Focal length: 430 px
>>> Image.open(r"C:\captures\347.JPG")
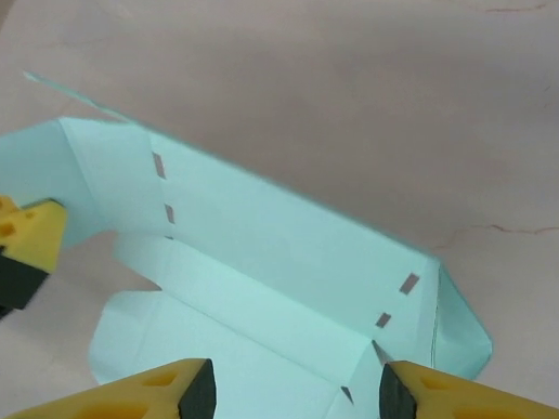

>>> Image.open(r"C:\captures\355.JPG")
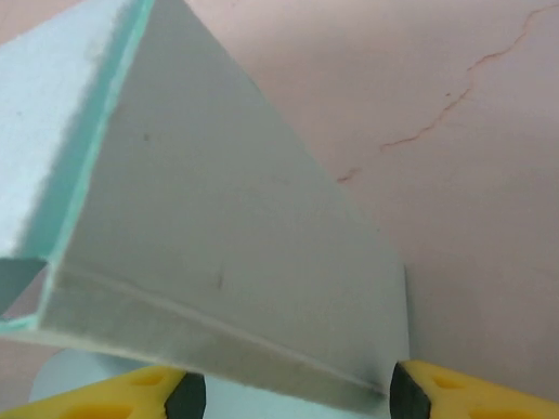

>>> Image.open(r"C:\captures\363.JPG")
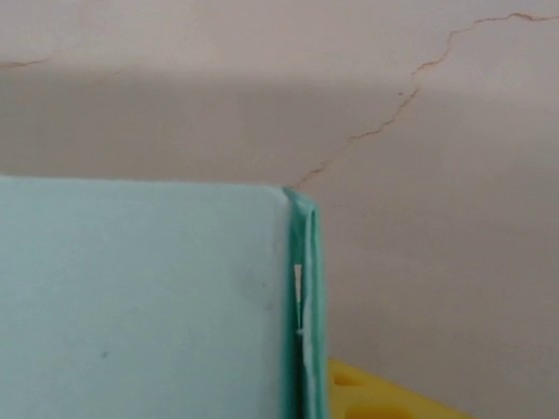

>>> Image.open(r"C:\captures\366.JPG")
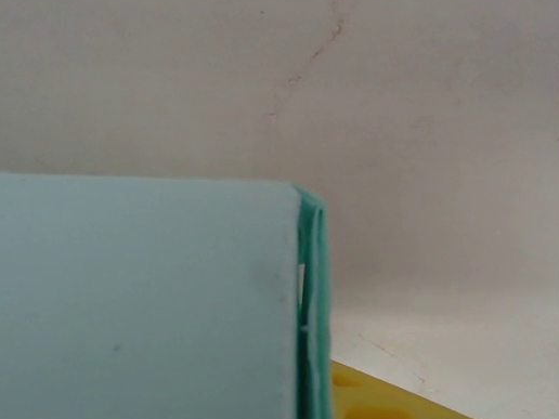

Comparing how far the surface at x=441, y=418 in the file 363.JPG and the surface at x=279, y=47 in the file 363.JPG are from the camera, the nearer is the surface at x=441, y=418 in the file 363.JPG.
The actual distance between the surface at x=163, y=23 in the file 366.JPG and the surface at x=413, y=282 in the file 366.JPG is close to 4 in.
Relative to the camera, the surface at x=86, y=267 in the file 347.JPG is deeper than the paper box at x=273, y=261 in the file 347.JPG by 6 in.
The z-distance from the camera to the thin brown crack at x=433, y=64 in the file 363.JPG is 6 in.
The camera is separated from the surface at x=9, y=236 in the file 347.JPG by 9 in.
